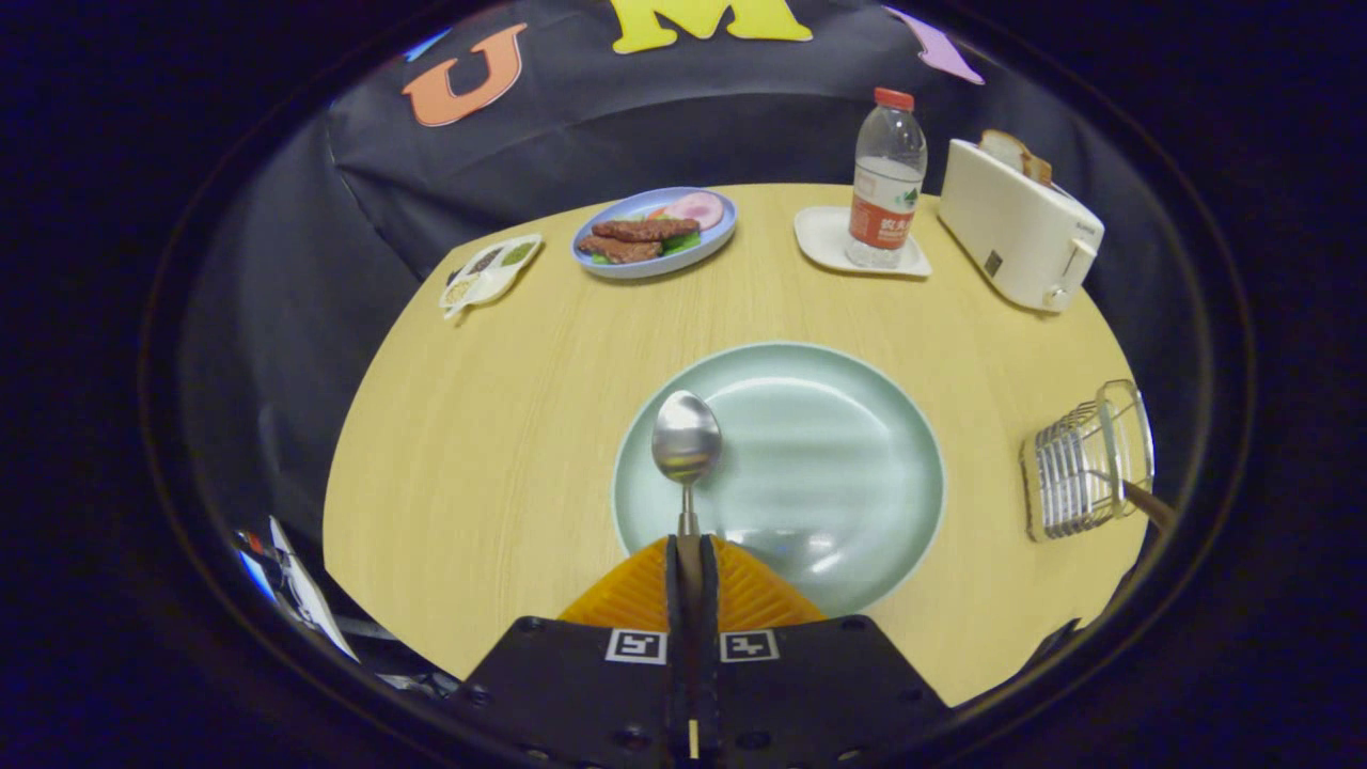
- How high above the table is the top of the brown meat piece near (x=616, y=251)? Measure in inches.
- 1.3 inches
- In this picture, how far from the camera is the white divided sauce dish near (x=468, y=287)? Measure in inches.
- 15.6 inches
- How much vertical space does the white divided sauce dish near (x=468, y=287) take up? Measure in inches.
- 0.9 inches
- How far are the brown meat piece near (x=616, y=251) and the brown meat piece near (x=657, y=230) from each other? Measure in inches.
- 2.1 inches
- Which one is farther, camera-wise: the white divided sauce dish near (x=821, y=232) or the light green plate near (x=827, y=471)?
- the white divided sauce dish
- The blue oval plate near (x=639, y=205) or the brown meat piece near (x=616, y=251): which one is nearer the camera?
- the brown meat piece
